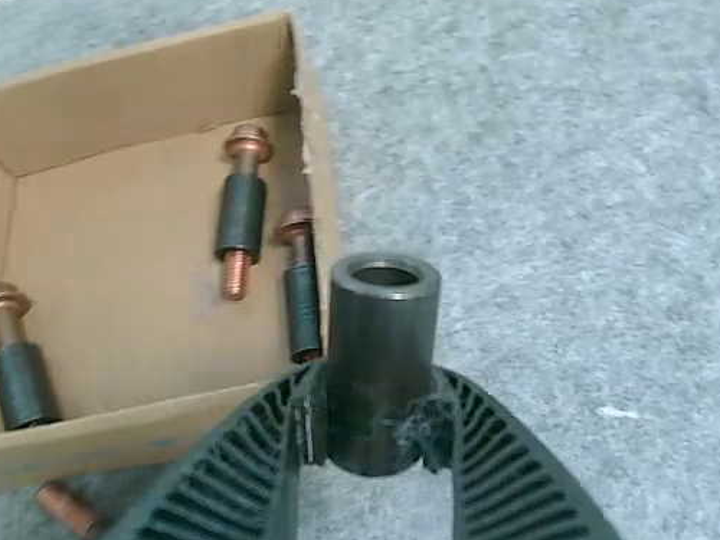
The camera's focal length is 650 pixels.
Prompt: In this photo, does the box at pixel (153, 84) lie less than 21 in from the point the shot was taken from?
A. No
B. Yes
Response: B. Yes

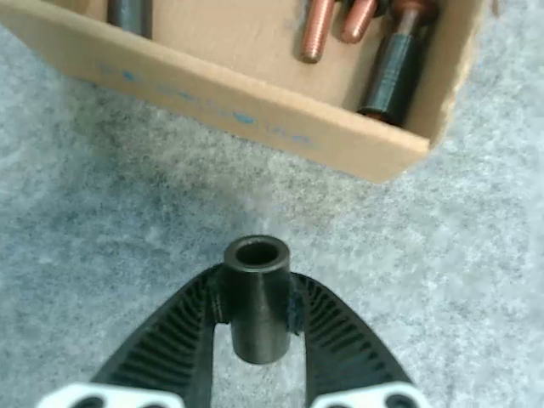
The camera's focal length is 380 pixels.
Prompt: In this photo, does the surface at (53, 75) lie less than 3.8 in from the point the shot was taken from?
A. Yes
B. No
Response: B. No

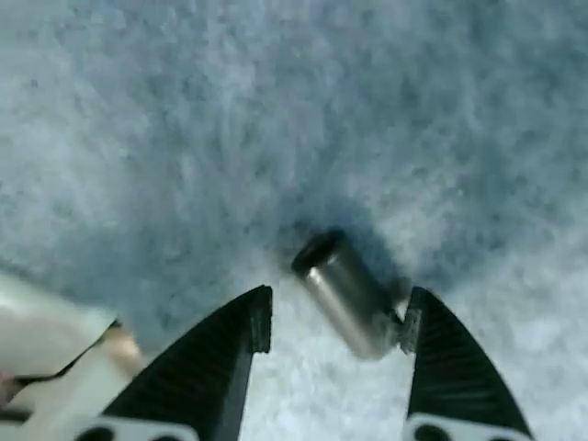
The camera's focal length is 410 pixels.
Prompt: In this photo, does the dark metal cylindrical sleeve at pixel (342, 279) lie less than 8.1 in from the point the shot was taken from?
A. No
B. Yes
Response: B. Yes

